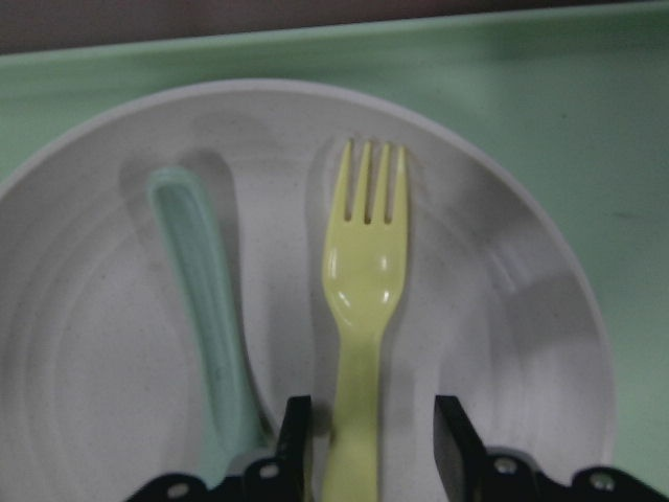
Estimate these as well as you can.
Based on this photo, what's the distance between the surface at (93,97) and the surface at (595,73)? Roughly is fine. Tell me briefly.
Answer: Approximately 15 cm.
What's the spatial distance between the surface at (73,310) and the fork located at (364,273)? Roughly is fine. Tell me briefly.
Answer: Straight line: 9 cm.
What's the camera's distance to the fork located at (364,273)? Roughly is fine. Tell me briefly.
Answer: Maybe 15 cm.
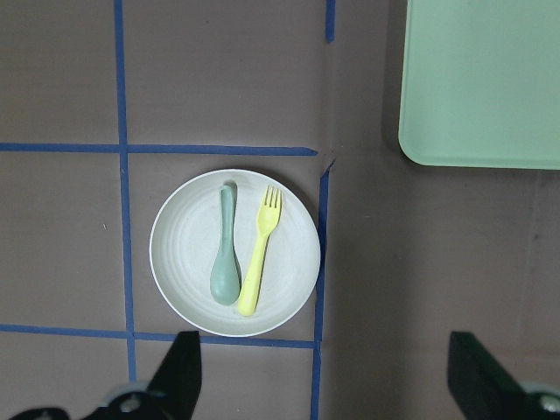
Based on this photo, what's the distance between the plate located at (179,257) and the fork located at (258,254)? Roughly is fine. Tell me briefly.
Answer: Approximately 10 cm.
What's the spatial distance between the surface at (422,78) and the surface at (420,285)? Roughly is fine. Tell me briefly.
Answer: Straight line: 24 cm.
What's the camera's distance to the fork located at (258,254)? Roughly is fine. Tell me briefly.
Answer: Maybe 48 cm.
